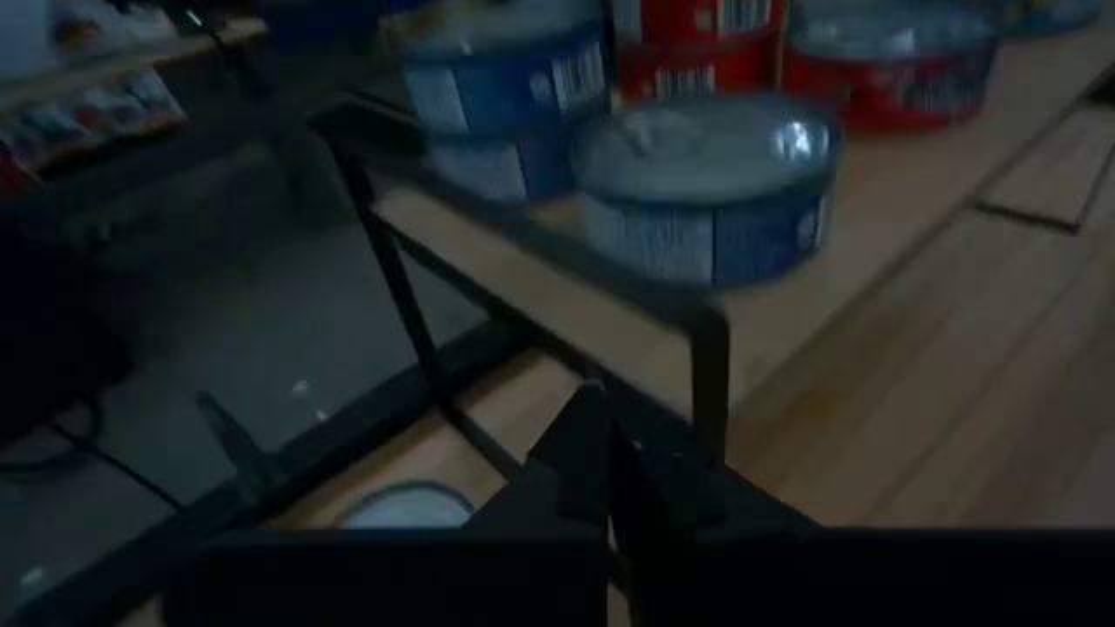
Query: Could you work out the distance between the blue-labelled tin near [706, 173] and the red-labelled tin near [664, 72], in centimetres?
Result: About 13.0 centimetres
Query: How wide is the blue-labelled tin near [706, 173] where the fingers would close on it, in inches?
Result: About 3.0 inches
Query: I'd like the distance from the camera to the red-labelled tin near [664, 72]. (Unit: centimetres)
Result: About 27.3 centimetres
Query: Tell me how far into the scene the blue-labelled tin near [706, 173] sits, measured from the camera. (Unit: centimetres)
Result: About 16.7 centimetres
